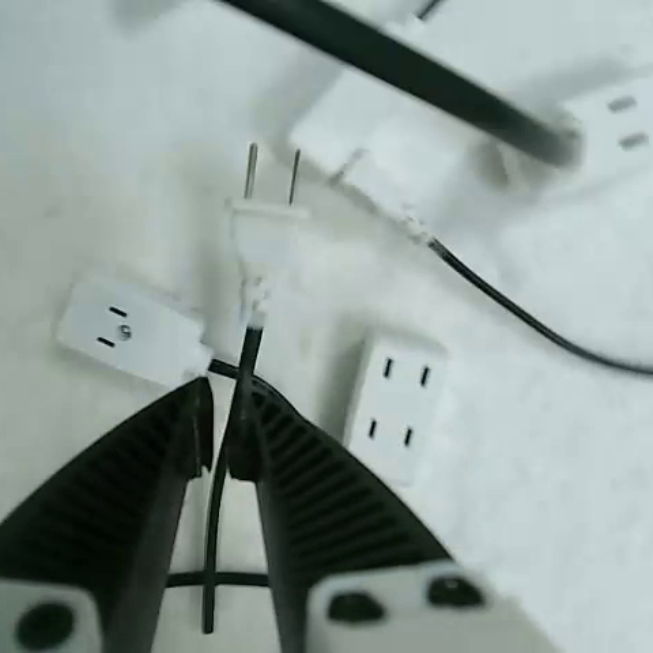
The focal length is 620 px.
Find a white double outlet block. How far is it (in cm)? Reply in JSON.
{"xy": [392, 408], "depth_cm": 21.1}
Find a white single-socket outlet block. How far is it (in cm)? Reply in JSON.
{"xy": [127, 331], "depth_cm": 23.5}
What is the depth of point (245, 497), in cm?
24.2
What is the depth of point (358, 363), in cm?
22.8
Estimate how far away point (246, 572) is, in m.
0.24
